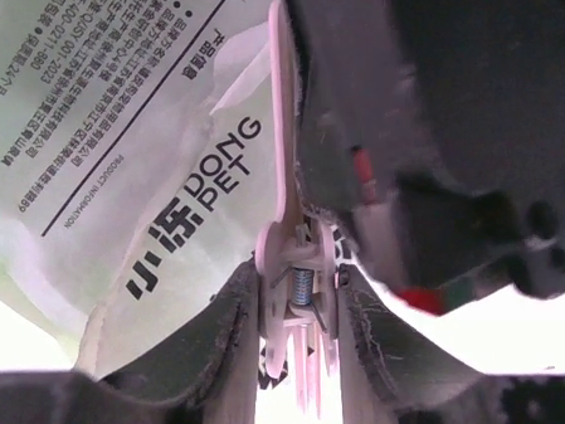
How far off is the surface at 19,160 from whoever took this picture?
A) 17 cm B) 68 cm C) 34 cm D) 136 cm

A)

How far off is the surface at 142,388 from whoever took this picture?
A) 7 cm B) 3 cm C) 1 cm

A)

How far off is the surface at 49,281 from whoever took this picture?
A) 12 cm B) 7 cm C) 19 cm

C)

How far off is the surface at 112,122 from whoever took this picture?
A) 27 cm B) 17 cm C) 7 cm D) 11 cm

B)

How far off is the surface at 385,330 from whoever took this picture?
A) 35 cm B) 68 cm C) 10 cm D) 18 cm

C)

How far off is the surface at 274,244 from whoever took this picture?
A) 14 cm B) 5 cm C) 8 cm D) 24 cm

A)

